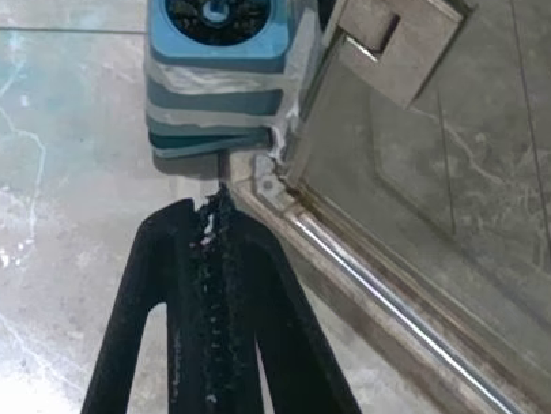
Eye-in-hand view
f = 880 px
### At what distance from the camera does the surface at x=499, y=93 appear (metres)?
roughly 0.514 m

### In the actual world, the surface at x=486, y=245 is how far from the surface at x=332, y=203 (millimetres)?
roughly 138 mm

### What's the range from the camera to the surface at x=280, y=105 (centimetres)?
roughly 69.9 cm

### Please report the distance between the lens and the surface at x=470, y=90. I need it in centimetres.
roughly 52.7 cm

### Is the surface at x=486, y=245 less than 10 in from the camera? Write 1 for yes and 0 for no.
0

